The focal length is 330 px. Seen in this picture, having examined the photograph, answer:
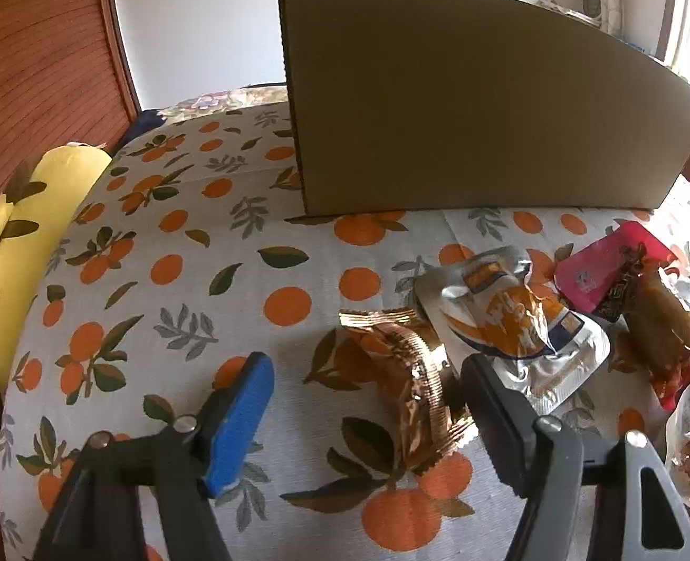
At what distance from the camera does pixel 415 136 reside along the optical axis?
13.6 centimetres

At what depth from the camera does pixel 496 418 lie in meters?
0.077

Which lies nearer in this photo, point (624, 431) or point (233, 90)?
point (624, 431)

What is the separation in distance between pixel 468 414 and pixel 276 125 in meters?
0.258

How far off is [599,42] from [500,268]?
0.416 ft

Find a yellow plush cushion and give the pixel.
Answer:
(18, 252)

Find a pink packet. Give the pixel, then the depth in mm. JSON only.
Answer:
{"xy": [603, 268], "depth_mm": 132}

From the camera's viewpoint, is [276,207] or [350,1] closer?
[350,1]

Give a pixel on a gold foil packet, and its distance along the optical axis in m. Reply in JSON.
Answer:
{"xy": [408, 379], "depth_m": 0.101}

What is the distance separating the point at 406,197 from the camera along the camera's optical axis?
16.8 centimetres

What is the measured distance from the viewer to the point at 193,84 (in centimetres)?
152.7

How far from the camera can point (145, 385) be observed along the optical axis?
118mm

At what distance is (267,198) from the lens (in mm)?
189

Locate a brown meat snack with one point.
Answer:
(661, 326)

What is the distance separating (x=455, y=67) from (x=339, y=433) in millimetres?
150

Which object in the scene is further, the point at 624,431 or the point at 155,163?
the point at 155,163

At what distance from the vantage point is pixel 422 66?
0.107 metres

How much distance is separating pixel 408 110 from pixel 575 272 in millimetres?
119

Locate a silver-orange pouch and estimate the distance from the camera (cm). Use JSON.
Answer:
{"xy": [519, 326], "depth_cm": 11.4}

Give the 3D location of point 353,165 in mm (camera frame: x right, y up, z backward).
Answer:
(4, 55, -149)

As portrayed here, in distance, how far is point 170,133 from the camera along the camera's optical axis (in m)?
0.268

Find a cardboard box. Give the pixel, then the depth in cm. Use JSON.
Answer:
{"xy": [477, 104], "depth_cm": 12.2}

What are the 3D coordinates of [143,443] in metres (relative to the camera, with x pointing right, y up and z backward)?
(-0.054, -0.043, -0.065)
